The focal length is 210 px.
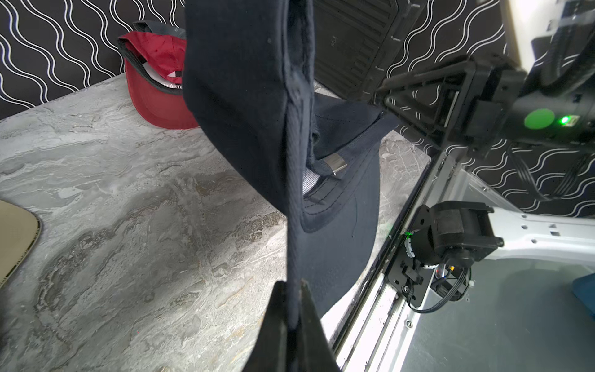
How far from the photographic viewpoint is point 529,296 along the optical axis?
42.3 cm

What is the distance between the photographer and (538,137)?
0.548 ft

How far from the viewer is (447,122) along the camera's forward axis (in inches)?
8.08

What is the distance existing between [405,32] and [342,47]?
0.140 metres

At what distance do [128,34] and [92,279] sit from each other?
1.433 ft

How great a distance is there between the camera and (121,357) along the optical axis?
0.281 metres

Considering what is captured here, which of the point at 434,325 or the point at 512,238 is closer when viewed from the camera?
the point at 512,238

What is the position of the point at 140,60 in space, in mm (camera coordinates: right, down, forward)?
(-335, -237, 455)

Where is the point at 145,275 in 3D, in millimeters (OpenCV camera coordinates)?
(-233, 147, 328)

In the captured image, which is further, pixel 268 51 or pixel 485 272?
pixel 485 272

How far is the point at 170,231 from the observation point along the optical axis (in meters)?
0.363

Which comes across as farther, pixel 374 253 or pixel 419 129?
pixel 374 253

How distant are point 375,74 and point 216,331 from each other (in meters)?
0.587

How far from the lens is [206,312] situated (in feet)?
1.049

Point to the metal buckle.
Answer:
(336, 164)

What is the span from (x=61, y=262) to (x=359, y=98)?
2.222 ft

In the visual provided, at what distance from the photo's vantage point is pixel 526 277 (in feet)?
1.452

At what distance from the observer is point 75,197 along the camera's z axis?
36.0 centimetres
